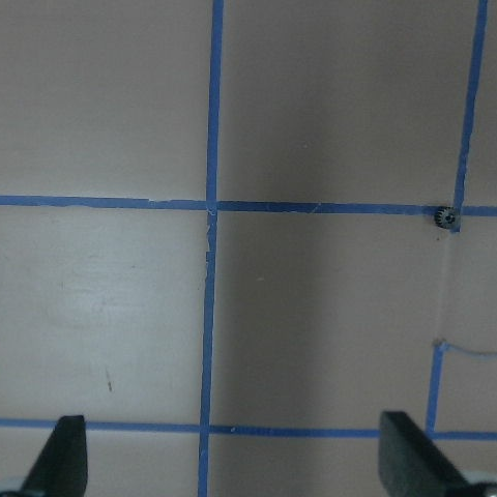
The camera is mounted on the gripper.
- What move in the gripper's own frame would carry the fingertips to the small black bearing gear near column 448, row 217?
- right 23.5 centimeters; up 5.4 centimeters; forward 31.8 centimeters
